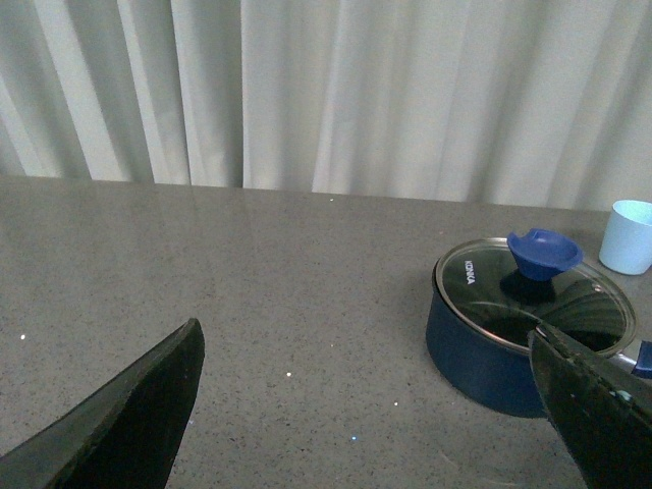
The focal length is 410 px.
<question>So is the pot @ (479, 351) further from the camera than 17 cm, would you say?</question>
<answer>Yes</answer>
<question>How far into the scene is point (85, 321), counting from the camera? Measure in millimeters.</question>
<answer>451</answer>
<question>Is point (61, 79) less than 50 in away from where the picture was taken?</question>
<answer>Yes</answer>
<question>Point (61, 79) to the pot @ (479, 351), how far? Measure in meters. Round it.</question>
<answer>0.74</answer>
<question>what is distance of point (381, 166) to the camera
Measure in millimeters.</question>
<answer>725</answer>
